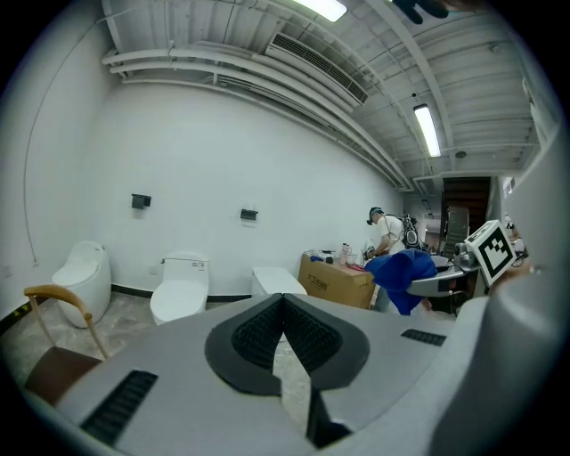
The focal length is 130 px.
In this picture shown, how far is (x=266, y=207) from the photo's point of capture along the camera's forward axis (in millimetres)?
1527

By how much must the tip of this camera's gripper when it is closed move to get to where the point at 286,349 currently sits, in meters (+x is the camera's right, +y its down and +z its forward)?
(0.018, 0.939, 0.789)

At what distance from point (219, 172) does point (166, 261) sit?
0.980m

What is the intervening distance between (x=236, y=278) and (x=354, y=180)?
245.6 cm

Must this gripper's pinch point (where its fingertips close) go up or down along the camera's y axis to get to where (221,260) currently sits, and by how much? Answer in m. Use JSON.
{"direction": "down", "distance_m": 0.275}

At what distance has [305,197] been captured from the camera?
1.745 metres

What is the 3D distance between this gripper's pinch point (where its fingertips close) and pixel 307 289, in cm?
167.5

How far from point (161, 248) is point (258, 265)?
1078 mm

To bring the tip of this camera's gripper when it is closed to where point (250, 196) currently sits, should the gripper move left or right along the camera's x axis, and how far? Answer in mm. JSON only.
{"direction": "left", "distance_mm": 367}

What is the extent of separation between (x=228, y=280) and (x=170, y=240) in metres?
0.748

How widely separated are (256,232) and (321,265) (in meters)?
0.824

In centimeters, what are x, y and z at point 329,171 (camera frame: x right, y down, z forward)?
(69.6, -89.7, 188.7)

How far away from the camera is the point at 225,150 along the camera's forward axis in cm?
125.1

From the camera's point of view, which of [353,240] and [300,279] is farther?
[353,240]

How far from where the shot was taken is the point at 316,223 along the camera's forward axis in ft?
6.132

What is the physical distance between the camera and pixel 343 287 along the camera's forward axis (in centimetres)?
116.4

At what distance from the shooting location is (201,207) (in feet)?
4.021

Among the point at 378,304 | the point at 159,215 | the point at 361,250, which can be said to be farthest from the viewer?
the point at 361,250

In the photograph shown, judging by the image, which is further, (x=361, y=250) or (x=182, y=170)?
(x=361, y=250)

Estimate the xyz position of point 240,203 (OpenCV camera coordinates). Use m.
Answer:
(-0.465, -0.289, 1.393)

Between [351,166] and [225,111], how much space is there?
83.00 inches

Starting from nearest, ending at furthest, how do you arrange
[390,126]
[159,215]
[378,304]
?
[159,215], [378,304], [390,126]

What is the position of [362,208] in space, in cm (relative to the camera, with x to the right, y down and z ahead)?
(151.1, -41.3, 234.8)

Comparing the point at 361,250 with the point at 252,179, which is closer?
the point at 252,179

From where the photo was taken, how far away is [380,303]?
1.226m

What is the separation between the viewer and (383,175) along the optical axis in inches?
106.56

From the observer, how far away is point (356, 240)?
2.357 metres
